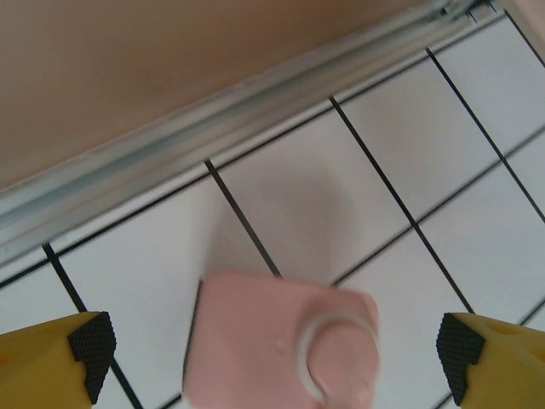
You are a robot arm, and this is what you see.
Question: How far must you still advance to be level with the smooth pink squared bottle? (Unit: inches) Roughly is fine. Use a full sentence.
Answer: To be level with the smooth pink squared bottle, the gripper must still advance 1 inch.

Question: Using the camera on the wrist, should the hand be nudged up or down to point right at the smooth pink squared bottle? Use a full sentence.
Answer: In the wrist camera frame, the gripper points at the smooth pink squared bottle by going down.

